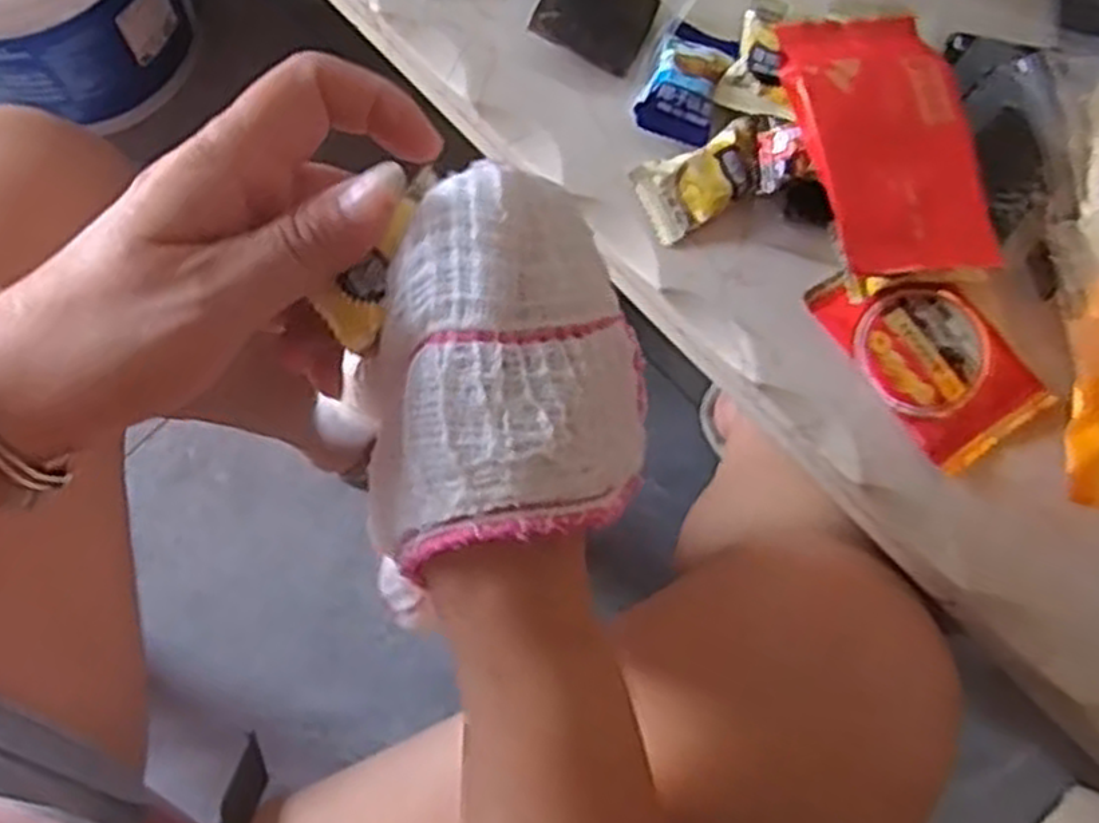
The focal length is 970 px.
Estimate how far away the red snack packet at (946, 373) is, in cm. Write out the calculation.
Opposite edges: (838, 273), (988, 457)
Actual span ≈ 8.4 cm
Span in the image = sqrt((988 - 838)^2 + (457 - 273)^2) = 237 px
Depth = focal length * actual span / span in the image = 970 * 8.4 / 237 = 34.4 cm
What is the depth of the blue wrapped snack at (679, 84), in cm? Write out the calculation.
Opposite edges: (706, 33), (664, 139)
Actual span ≈ 4.3 cm
Span in the image = sqrt((706 - 664)^2 + (139 - 33)^2) = 114 px
Depth = focal length * actual span / span in the image = 970 * 4.3 / 114 = 36.6 cm
